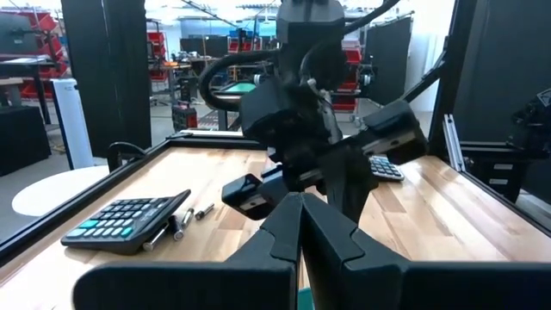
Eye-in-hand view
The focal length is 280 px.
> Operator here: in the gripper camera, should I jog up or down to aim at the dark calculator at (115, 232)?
Down.
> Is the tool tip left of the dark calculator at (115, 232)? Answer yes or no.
No.
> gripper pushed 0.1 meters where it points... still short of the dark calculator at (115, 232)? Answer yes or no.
Yes.
